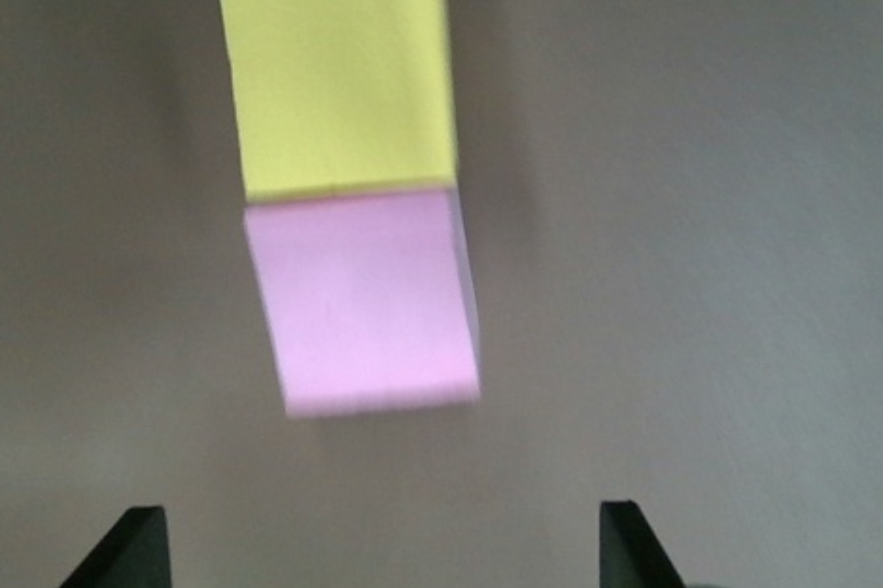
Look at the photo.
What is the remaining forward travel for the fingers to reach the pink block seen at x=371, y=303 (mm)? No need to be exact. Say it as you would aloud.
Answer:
fifty-eight millimetres
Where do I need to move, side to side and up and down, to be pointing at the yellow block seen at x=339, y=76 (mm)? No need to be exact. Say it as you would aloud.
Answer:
sixteen millimetres to the left, one hundred two millimetres up
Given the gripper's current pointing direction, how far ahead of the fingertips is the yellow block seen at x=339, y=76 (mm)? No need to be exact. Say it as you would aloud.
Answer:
fifty-seven millimetres
